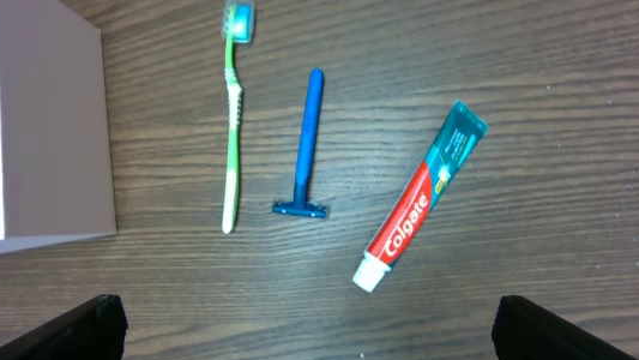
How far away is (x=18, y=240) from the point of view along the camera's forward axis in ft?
0.755

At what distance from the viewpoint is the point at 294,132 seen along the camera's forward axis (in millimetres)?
306

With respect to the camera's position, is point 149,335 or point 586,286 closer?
point 586,286

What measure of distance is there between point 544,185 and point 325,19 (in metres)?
0.205

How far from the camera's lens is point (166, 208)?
313mm

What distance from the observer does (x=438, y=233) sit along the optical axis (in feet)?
0.926

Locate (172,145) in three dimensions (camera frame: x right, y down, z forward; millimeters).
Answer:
(-123, -29, 319)

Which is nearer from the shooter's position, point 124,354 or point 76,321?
point 76,321

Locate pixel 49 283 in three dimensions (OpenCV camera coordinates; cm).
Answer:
(-23.0, 8.8, 32.0)

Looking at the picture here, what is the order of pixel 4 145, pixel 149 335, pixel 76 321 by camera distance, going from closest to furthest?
pixel 76 321, pixel 4 145, pixel 149 335

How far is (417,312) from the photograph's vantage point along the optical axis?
0.912 ft

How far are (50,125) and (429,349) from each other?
30.5 centimetres

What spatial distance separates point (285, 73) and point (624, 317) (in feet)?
0.952

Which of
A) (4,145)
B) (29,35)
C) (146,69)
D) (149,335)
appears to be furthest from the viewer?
(146,69)

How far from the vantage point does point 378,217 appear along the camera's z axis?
0.290 m

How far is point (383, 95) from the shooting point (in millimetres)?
299

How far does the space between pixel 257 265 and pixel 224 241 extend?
0.032 m

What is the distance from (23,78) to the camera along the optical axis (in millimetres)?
239

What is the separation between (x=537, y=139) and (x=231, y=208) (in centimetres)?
22.8

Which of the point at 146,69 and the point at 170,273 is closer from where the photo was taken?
the point at 170,273

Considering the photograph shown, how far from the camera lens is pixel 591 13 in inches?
11.20

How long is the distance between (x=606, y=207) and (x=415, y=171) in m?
0.127

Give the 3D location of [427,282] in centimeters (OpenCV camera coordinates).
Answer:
(7.6, 7.3, 27.9)
